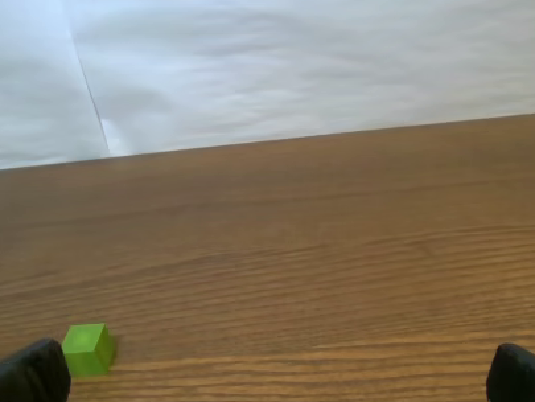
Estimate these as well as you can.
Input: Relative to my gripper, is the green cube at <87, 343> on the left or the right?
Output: left
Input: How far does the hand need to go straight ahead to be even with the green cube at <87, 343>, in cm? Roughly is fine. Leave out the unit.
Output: 13
